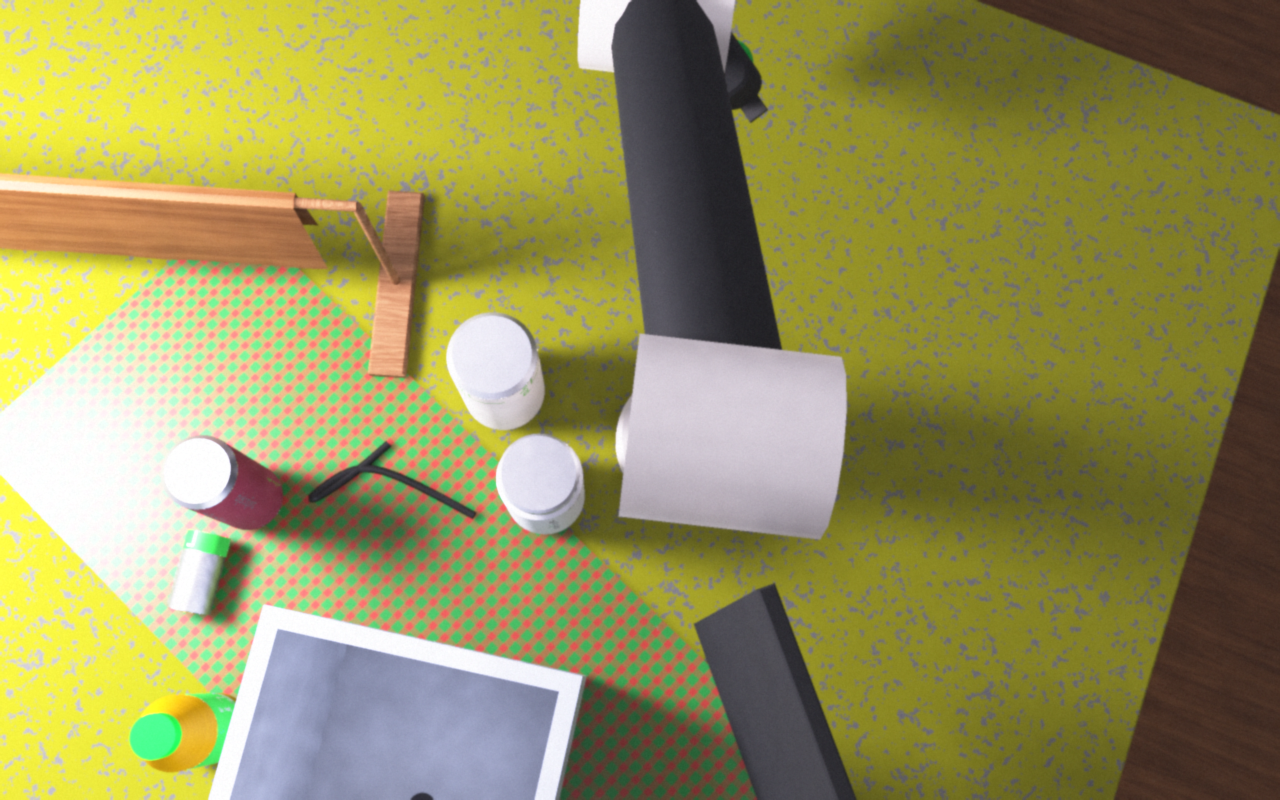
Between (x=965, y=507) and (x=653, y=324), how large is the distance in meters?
0.504

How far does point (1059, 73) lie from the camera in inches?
42.88

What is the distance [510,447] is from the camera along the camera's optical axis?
0.879 m

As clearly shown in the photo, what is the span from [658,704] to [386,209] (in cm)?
46.5

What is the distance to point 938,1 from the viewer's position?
110.1 cm

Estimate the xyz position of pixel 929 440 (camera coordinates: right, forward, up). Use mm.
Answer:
(240, 1012, -34)

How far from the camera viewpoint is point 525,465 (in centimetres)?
87.6

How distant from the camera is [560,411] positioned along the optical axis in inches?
39.70

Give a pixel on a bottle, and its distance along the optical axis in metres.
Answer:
[183,731], 0.830 metres

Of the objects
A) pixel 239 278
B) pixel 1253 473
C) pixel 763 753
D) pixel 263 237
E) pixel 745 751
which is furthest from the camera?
pixel 1253 473

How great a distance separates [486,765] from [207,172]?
54.8 centimetres

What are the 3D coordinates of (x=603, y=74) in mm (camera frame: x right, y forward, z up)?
(-32, 1076, 286)

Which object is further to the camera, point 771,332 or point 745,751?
point 745,751

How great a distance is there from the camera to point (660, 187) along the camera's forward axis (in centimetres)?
63.0

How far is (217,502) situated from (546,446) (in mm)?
232

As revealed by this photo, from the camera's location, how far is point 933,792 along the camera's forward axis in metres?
0.951

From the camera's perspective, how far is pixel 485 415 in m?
0.950

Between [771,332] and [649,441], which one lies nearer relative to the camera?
[649,441]
